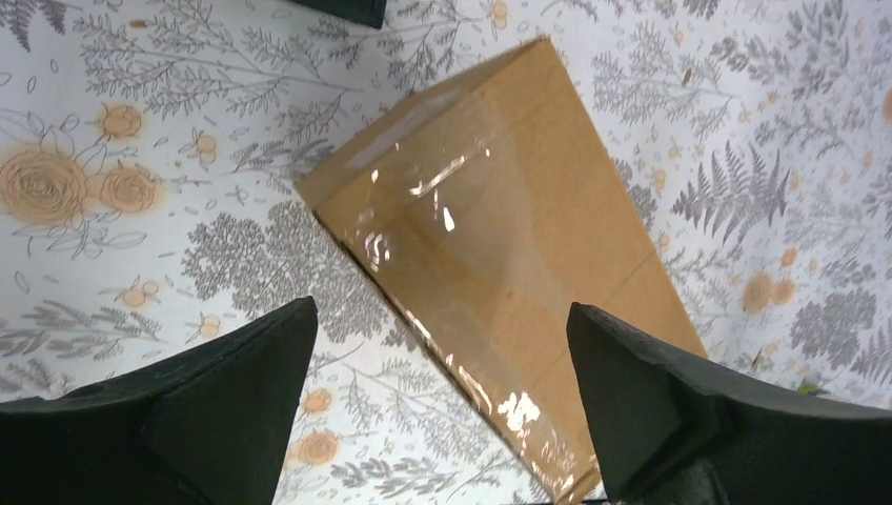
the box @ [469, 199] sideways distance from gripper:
right: 1.0 cm
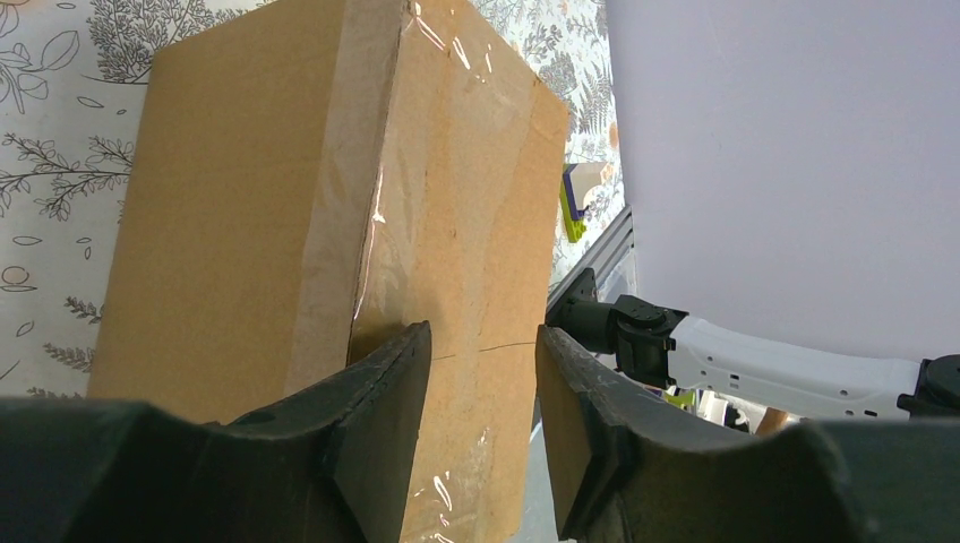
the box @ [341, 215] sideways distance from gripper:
left: 3.7 cm
